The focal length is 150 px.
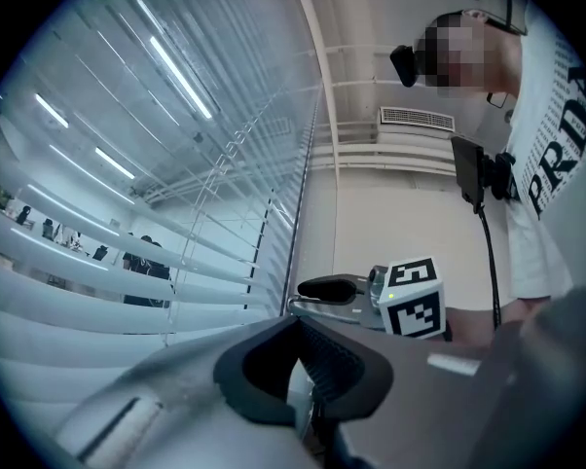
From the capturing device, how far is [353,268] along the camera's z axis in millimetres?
1540

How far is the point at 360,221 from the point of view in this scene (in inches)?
69.15

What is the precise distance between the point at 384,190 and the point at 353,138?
2.887ft

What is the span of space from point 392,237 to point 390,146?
1.124m

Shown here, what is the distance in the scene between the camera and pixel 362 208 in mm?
1825

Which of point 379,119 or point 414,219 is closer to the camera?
point 379,119

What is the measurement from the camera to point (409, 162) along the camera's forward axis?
152.1cm

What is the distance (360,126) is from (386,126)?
43.5 cm

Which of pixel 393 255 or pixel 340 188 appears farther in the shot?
pixel 340 188

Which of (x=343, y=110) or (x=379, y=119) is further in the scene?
(x=343, y=110)

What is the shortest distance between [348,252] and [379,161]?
1.252 metres

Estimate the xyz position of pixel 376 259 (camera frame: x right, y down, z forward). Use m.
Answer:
(0.945, 0.278, 1.523)

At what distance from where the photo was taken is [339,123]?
1724mm

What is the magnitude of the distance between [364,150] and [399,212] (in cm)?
92.1

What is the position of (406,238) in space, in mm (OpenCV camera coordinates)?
(1382, 45, 1531)

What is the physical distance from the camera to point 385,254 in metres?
1.519

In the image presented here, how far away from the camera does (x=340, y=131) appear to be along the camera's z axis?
6.025ft

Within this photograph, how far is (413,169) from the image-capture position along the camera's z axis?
158.9cm

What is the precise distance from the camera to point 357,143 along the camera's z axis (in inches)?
74.01

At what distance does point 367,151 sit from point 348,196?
0.638 m

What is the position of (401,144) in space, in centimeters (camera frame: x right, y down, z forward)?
(136.8, -115.4, 144.9)
